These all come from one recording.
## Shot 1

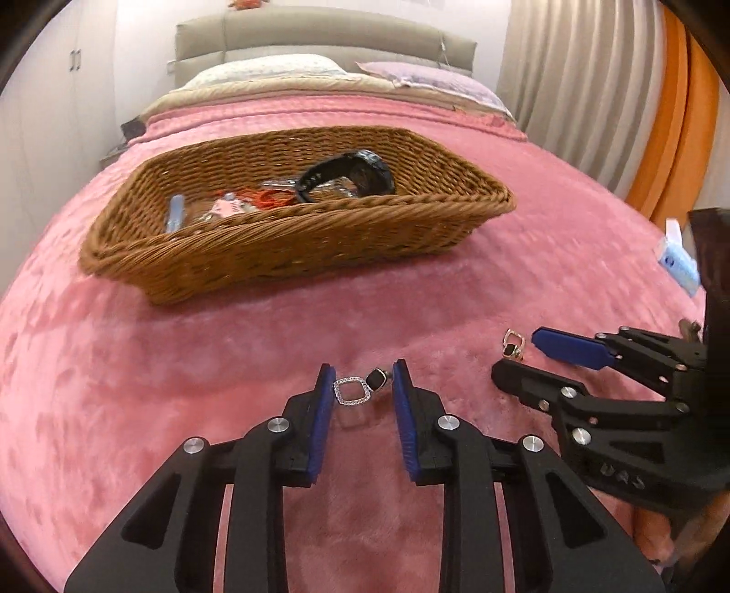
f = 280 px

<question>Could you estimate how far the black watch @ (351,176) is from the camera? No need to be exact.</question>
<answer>The black watch @ (351,176) is at a depth of 20 centimeters.</answer>
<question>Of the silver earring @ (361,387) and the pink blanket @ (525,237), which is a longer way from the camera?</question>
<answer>In this photo, of the silver earring @ (361,387) and the pink blanket @ (525,237), the more distant one is the pink blanket.</answer>
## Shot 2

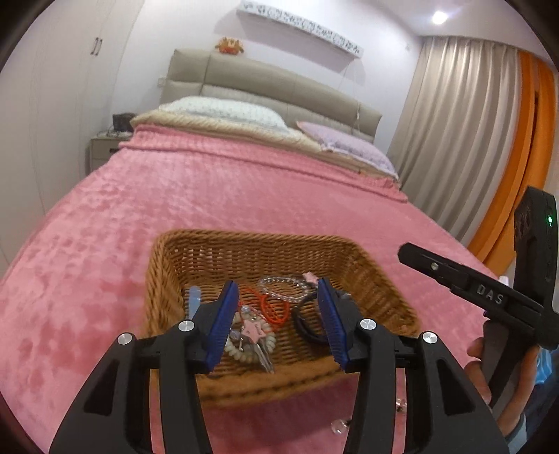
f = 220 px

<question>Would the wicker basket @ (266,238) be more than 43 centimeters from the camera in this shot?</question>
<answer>Nope.</answer>
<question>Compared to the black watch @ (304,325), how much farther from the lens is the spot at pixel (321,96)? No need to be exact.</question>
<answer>The front-to-back separation from the black watch @ (304,325) back to the spot at pixel (321,96) is 128 centimeters.</answer>
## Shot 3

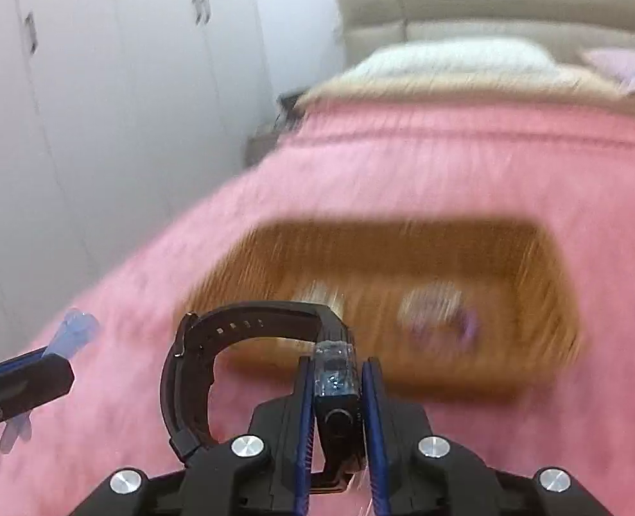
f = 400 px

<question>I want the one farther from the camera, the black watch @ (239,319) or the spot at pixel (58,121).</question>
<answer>Between the black watch @ (239,319) and the spot at pixel (58,121), the one lying at greater depth is the spot at pixel (58,121).</answer>
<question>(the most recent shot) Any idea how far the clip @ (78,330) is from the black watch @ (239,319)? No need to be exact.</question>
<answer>The distance separating the clip @ (78,330) and the black watch @ (239,319) is roughly 7 centimeters.</answer>
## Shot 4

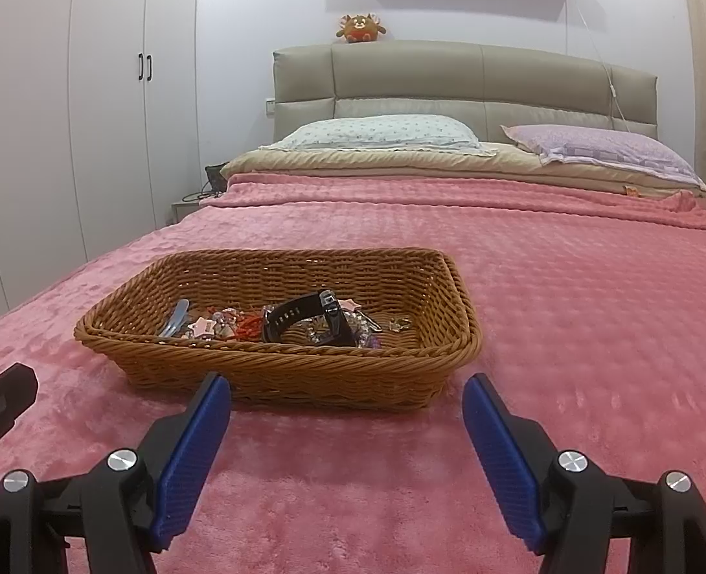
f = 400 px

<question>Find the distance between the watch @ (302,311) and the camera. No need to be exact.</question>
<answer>The range from the camera to the watch @ (302,311) is 31 centimeters.</answer>
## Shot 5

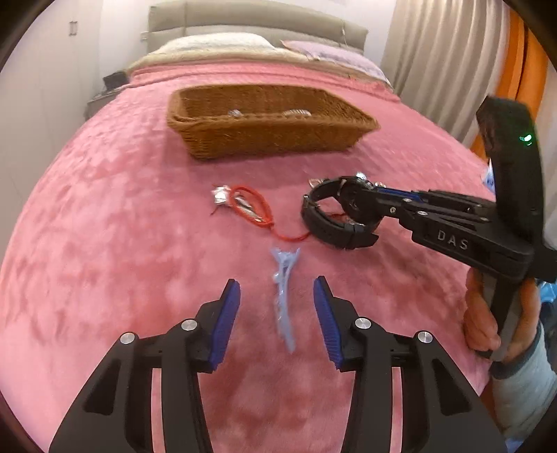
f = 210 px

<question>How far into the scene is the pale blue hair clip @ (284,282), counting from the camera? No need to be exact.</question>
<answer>Looking through the camera, the pale blue hair clip @ (284,282) is about 15 centimeters away.</answer>
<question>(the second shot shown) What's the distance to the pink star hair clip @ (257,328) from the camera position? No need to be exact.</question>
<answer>The estimated depth of the pink star hair clip @ (257,328) from the camera is 18 centimeters.</answer>
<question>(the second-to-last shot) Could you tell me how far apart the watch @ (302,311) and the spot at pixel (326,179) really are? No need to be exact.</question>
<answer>Going straight from the watch @ (302,311) to the spot at pixel (326,179) covers 92 centimeters.</answer>
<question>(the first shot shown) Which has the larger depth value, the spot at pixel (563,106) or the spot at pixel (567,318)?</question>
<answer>Between the spot at pixel (563,106) and the spot at pixel (567,318), the greater distance from the camera belongs to the spot at pixel (563,106).</answer>
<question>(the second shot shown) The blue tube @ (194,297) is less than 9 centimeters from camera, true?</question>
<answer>Nope.</answer>
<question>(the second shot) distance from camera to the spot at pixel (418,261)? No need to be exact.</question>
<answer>Measured from the camera, the spot at pixel (418,261) is 15 centimeters away.</answer>
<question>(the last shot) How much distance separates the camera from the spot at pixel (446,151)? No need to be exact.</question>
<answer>The spot at pixel (446,151) appears at a camera distance of 52 centimeters.</answer>
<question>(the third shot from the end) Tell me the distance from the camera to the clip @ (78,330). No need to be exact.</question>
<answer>Along the camera's viewing axis, the clip @ (78,330) is 14 centimeters out.</answer>
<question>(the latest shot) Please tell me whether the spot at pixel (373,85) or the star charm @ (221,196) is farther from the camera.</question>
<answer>Of the spot at pixel (373,85) and the star charm @ (221,196), the one sitting further away is the spot at pixel (373,85).</answer>
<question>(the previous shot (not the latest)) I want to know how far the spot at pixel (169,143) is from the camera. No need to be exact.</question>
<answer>The range from the camera to the spot at pixel (169,143) is 172 centimeters.</answer>
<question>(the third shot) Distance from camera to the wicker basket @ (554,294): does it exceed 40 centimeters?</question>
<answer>Nope.</answer>
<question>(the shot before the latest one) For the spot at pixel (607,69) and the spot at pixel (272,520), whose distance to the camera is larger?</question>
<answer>Depth comparison of the spot at pixel (607,69) and the spot at pixel (272,520): the farther is the spot at pixel (607,69).</answer>
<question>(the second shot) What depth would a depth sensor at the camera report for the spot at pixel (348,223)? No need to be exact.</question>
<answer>The image puts the spot at pixel (348,223) at a depth of 57 centimeters.</answer>
